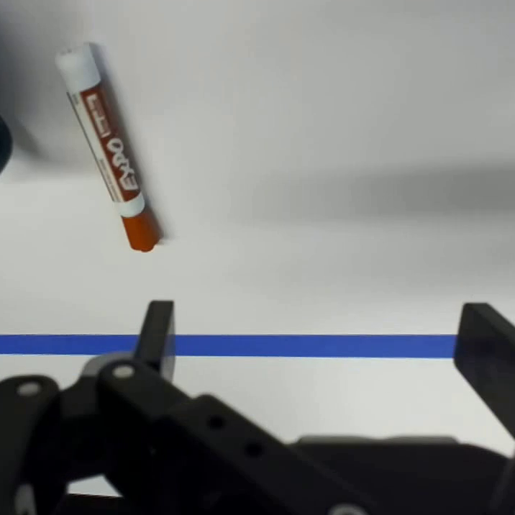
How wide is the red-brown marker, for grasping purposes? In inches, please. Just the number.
0.7
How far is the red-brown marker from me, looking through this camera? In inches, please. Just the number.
10.5
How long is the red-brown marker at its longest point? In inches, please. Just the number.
4.7
